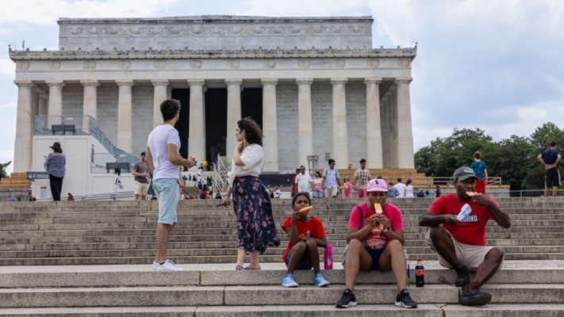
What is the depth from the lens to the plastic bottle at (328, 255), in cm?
902.3
